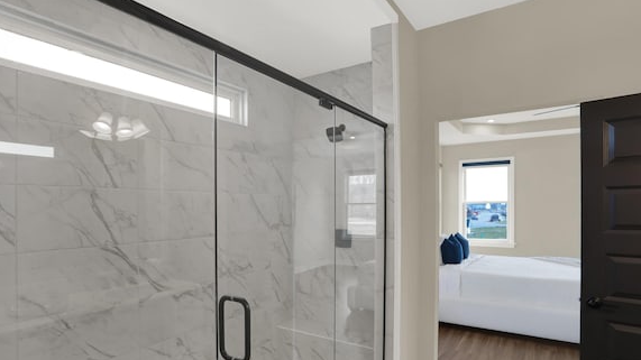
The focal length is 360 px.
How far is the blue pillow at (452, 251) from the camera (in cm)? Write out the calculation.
Edges: (452, 234), (452, 264)
Actual size ≈ 36.8 cm
Size in pixels = 264 - 234 = 30 px
Distance from the camera = focal length * actual size / size in pixels = 360 * 36.8 / 30 = 441.6 cm
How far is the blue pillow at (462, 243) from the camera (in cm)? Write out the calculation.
Edges: (458, 232), (468, 258)
Actual size ≈ 37.2 cm
Size in pixels = sqrt((468 - 458)^2 + (258 - 232)^2) = 28 px
Distance from the camera = focal length * actual size / size in pixels = 360 * 37.2 / 28 = 478.3 cm
